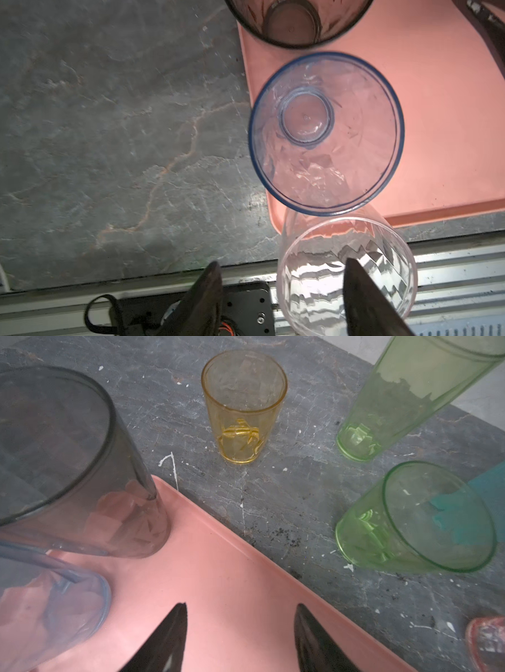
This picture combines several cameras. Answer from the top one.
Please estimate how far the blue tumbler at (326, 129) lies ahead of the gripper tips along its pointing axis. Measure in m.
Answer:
0.064 metres
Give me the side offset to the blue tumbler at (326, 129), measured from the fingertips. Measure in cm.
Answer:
2.6 centimetres to the right
